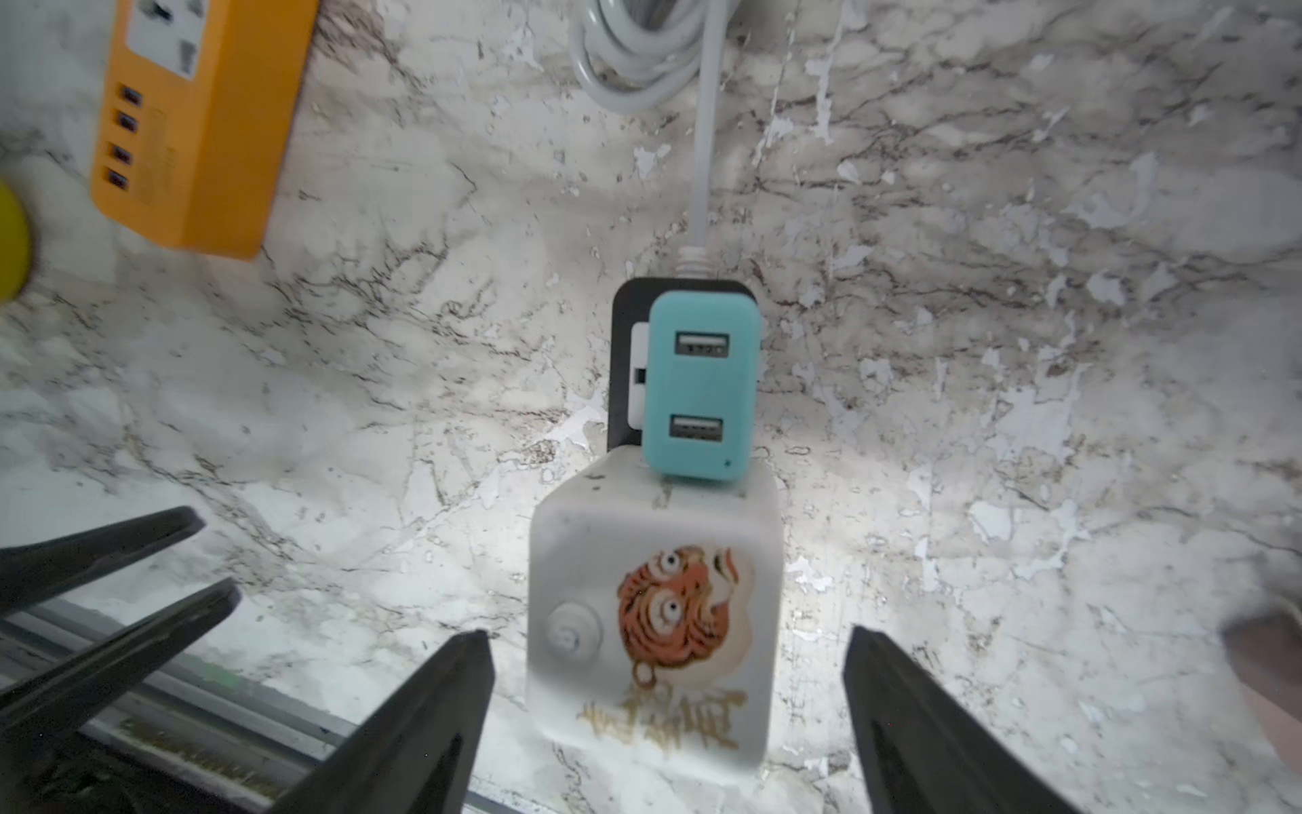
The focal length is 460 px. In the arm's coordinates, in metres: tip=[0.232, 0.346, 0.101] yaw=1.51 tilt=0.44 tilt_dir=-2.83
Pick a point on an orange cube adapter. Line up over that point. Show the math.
Orange cube adapter: pixel (205, 60)
Going straight down, the gripper lands at: (657, 662)
Error right in the picture ≈ -0.183 m
Error up in the picture ≈ 0.164 m
Picture right, in the arm's axes = (cos(yaw), sin(yaw)) = (cos(1.51), sin(1.51)) = (0.061, 0.998)
Picture up, in the arm's axes = (-sin(yaw), cos(yaw)) = (-0.998, 0.061)
Move = error right × picture right + error up × picture up = -0.183 × (0.061, 0.998) + 0.164 × (-0.998, 0.061) = (-0.175, -0.173) m
New position = tip + move = (0.232, 0.346) + (-0.175, -0.173) = (0.057, 0.173) m
Length of the move = √((-0.175)² + (-0.173)²) = 0.246 m
Already lined up (within 0.02 m)? 0.246 ≥ 0.02, so no
